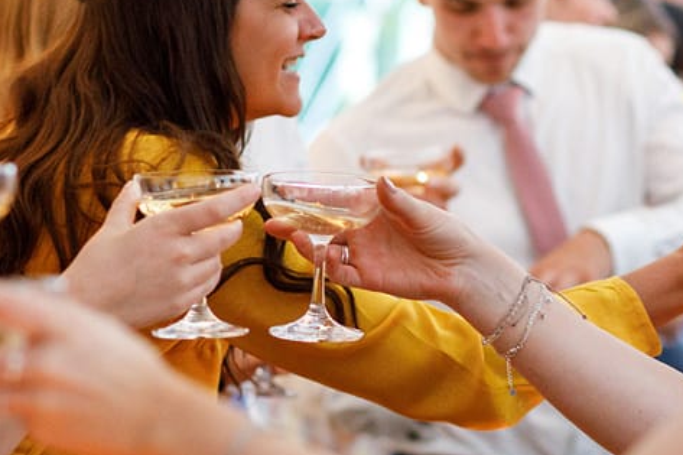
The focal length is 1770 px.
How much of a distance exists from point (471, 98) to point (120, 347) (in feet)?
11.0

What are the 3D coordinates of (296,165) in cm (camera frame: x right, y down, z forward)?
(-11, -15, 436)

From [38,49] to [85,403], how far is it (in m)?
2.11

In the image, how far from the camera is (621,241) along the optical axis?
4135 mm

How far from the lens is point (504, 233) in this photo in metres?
4.50

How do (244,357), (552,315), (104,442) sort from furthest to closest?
(244,357), (552,315), (104,442)

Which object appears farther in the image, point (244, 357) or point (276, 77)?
point (244, 357)

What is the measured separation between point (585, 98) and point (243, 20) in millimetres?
2108

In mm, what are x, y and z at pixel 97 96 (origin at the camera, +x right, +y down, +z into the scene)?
(-368, -198, 2660)

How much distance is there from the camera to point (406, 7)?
8633 millimetres

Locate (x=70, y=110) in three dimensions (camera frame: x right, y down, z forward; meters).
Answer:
(-0.41, -0.18, 2.64)

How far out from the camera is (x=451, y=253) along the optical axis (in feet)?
8.14

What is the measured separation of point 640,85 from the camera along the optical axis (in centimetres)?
467

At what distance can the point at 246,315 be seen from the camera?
2617 mm

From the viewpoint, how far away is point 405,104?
15.5ft

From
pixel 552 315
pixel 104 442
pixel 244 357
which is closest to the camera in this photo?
pixel 104 442

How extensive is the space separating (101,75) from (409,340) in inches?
24.4

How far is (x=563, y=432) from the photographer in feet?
14.1

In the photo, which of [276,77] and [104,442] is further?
[276,77]

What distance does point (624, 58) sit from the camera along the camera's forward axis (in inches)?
185

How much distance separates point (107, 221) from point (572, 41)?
9.68 ft

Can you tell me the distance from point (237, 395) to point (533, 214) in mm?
1421
